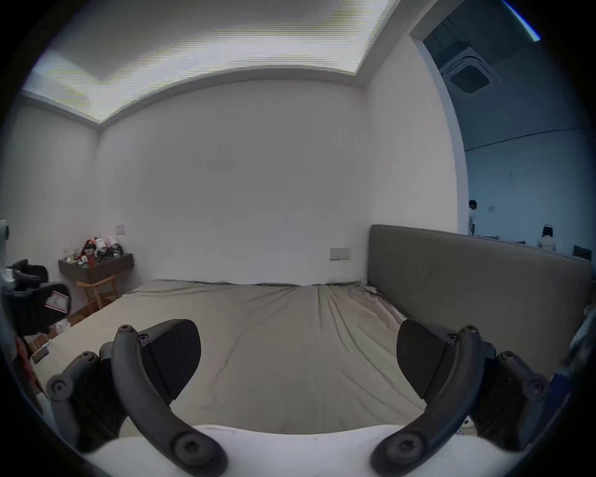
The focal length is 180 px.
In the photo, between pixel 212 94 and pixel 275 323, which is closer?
pixel 275 323

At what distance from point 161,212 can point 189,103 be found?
1079 mm

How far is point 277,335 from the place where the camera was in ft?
2.52

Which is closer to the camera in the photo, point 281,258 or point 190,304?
point 190,304

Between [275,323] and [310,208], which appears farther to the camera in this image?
[310,208]

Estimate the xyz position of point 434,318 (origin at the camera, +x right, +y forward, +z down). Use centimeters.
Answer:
(64.6, 61.4, 37.4)

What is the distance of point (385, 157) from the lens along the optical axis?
45.39 inches

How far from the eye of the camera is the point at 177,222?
1279 mm

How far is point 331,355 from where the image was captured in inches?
24.40

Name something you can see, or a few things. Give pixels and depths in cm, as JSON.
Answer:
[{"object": "sheet", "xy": [291, 322], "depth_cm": 87.5}]

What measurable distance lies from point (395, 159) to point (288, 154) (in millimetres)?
800

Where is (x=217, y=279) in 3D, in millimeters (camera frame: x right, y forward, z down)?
(-674, 1366, 339)

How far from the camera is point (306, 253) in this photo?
139.9 cm

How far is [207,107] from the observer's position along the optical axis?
3.834ft

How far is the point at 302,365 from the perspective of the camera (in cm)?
57.1

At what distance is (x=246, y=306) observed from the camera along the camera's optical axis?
1.03 m

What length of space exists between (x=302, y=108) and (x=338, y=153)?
20.07 inches

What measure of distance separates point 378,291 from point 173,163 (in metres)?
2.00
